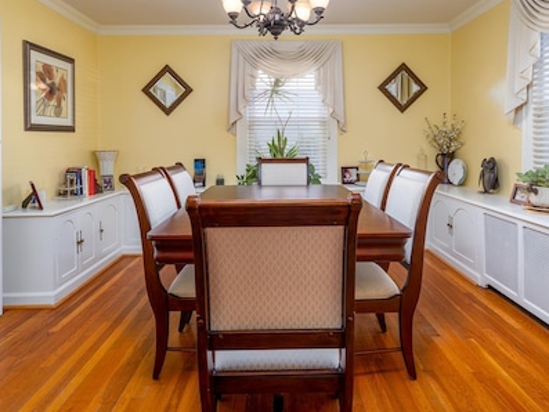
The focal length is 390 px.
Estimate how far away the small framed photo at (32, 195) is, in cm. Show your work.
Opposite edges: (32, 181), (32, 208)
Actual size: about 21.0 cm
Size in the image = 208 - 181 = 27 px
Depth = focal length * actual size / size in the image = 390 * 21.0 / 27 = 303.3 cm
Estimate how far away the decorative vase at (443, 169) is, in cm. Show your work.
Opposite edges: (448, 152), (443, 182)
Actual size: about 33.9 cm
Size in the image = sqrt((448 - 443)^2 + (182 - 152)^2) = 30 px
Depth = focal length * actual size / size in the image = 390 * 33.9 / 30 = 440.7 cm
